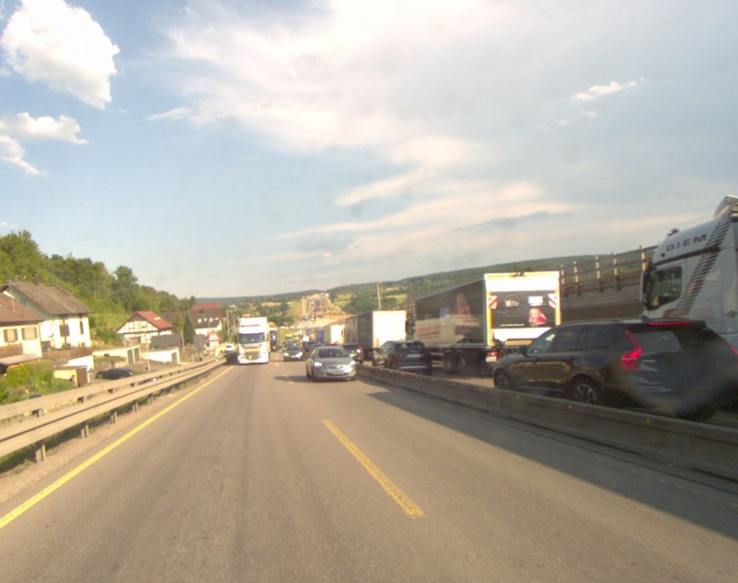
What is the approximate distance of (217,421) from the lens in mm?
10840

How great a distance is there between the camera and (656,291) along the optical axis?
12.6 meters

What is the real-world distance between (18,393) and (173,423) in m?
31.7

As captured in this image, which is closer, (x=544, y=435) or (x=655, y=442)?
(x=655, y=442)

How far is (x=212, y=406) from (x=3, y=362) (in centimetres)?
3512

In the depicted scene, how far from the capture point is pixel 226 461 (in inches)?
272

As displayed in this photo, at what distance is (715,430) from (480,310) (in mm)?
11228

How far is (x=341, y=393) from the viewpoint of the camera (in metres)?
16.5

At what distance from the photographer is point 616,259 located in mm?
26007

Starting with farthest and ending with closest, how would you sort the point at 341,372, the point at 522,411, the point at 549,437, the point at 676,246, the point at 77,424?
the point at 341,372, the point at 676,246, the point at 522,411, the point at 549,437, the point at 77,424

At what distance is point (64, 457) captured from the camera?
714cm

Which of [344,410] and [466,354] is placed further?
[466,354]

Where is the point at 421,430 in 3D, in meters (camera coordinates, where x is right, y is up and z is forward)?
(0.82, -2.56, 9.66)

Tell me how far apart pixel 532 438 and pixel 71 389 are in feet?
150

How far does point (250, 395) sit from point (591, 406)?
10.2 metres

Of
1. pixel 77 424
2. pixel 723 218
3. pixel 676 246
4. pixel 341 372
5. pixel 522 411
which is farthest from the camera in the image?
pixel 341 372

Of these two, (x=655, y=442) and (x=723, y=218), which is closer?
(x=655, y=442)

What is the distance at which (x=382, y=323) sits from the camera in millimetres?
40606

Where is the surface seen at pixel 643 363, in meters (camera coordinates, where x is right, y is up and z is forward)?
(3.80, -1.13, 8.68)

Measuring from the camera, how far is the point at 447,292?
23606mm

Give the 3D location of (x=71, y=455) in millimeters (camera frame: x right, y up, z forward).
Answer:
(-4935, -2682, 7358)

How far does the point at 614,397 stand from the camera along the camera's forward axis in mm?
9019

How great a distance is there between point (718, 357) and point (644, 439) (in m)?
2.25
